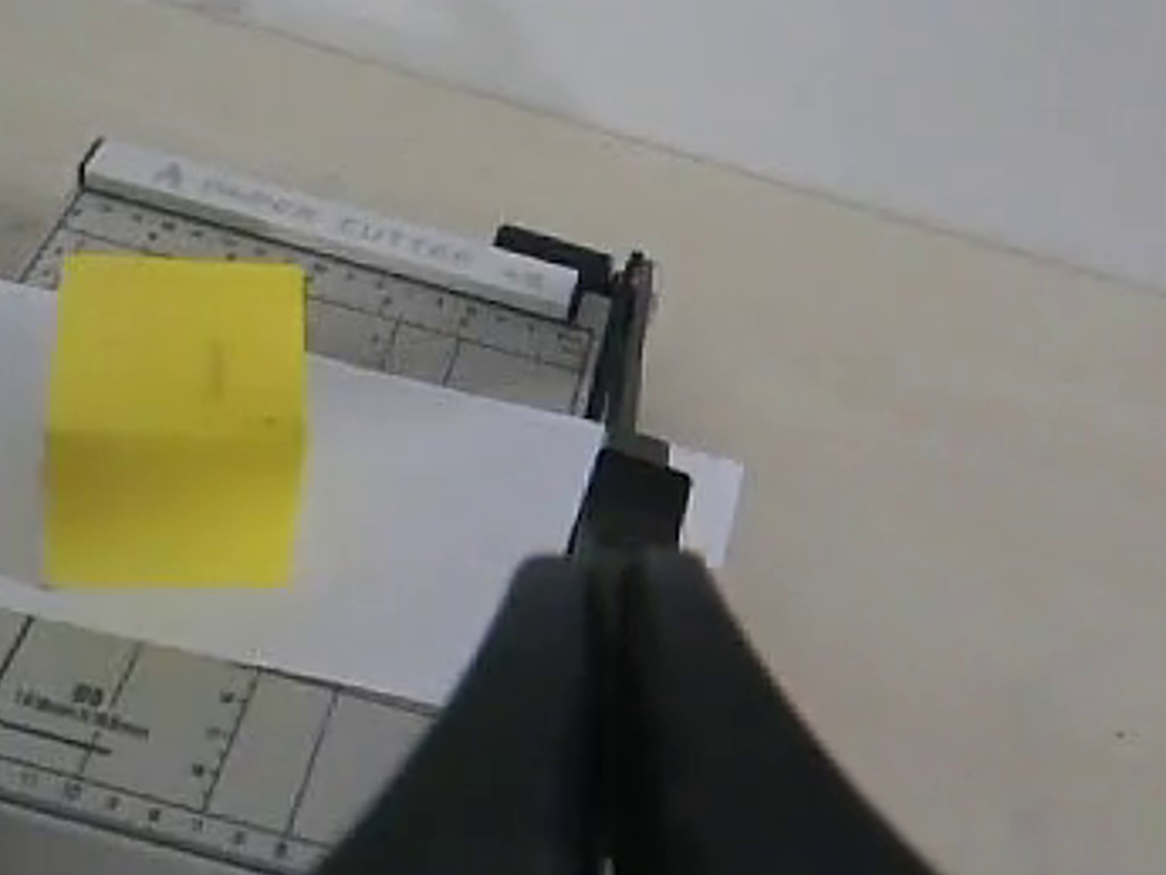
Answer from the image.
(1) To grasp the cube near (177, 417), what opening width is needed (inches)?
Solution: I'd put it at 2.3 inches.
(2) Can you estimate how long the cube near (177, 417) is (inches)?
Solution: Best guess, 3.3 inches.
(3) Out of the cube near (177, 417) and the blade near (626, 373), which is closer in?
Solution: The cube is the nearer one.
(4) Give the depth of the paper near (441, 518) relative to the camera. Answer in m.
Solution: Around 0.466 metres.
